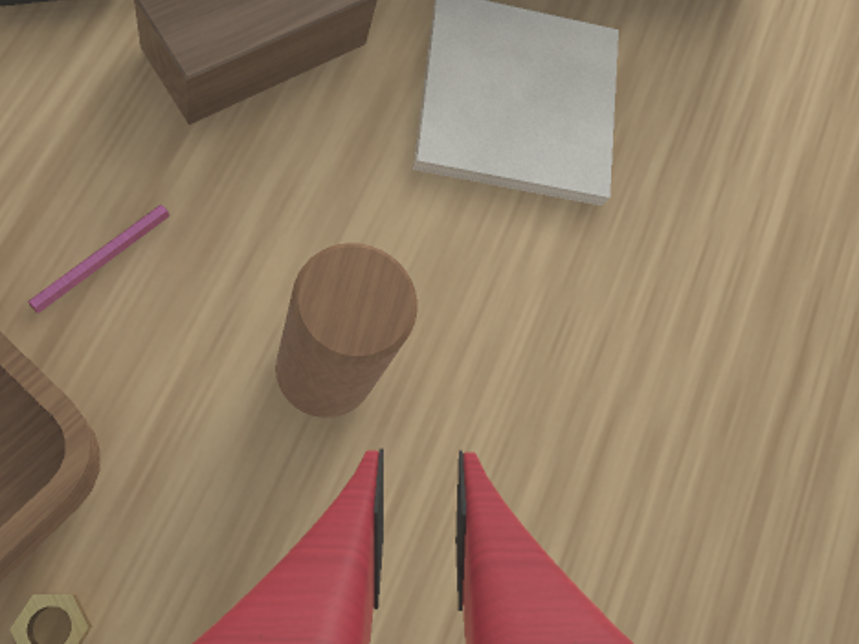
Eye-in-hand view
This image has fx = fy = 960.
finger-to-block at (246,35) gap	173 mm
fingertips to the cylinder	72 mm
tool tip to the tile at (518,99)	191 mm
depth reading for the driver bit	271 mm
